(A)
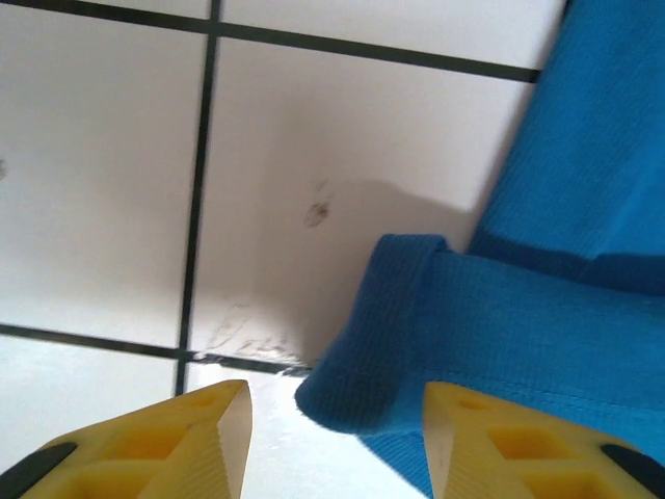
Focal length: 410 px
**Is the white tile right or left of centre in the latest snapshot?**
Left

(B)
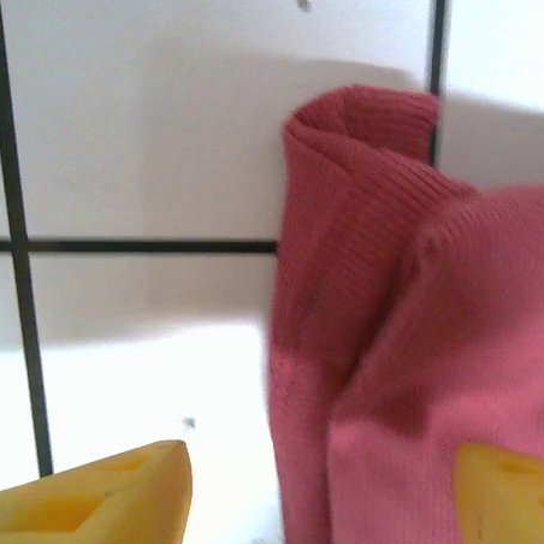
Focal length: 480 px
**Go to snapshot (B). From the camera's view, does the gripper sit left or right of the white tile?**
Right

